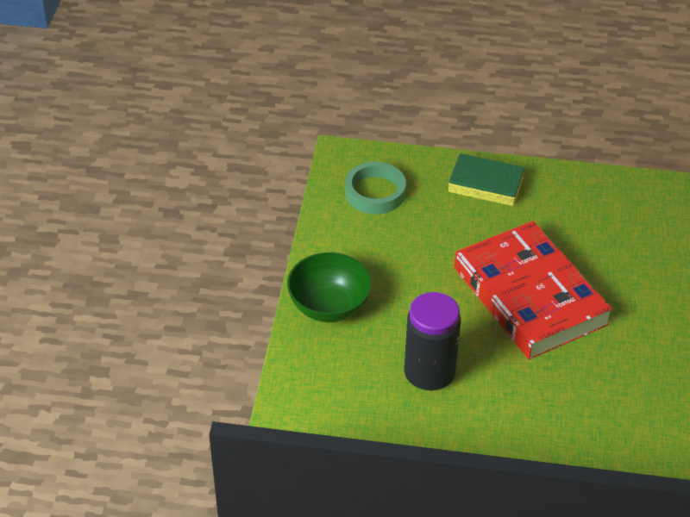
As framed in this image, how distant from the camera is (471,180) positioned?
2176mm

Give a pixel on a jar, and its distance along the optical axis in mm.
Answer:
(432, 341), 1833 mm

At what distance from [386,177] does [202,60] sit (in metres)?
1.628

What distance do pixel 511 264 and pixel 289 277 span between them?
33.3 cm

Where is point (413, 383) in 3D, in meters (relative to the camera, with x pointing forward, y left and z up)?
(1.913, -0.096, -0.176)

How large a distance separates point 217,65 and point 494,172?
167.3 centimetres

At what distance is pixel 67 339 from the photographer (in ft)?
9.973

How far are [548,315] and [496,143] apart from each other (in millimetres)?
1579

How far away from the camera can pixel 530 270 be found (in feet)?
6.656

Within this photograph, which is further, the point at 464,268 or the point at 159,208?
the point at 159,208

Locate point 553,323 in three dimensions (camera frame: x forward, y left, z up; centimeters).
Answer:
(195.7, -29.8, -9.3)

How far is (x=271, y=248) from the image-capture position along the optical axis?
10.617 ft

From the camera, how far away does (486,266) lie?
80.03 inches

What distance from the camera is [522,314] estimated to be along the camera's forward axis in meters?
1.969

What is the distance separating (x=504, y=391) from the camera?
1.917 metres

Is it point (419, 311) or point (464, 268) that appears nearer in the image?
point (419, 311)

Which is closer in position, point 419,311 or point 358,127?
point 419,311

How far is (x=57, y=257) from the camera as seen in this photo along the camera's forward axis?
3.211 m
